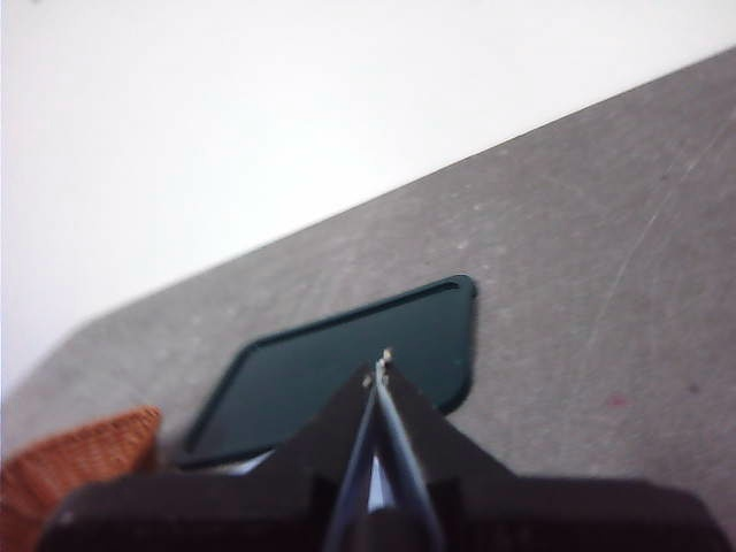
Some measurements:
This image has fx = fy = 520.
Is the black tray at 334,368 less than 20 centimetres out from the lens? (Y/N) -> N.
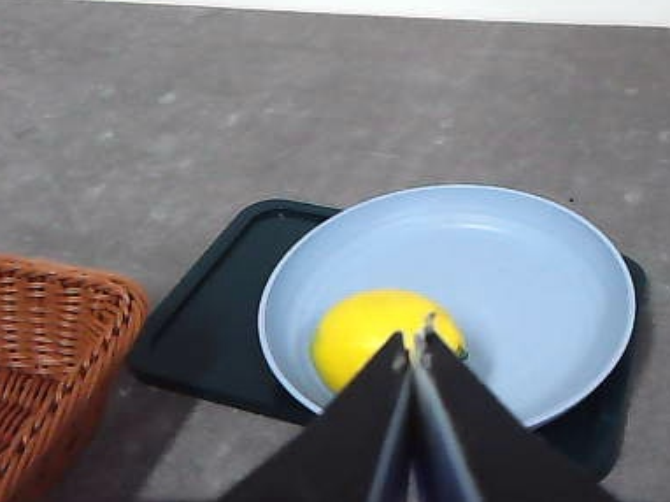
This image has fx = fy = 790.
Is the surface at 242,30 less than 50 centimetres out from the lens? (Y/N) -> N.
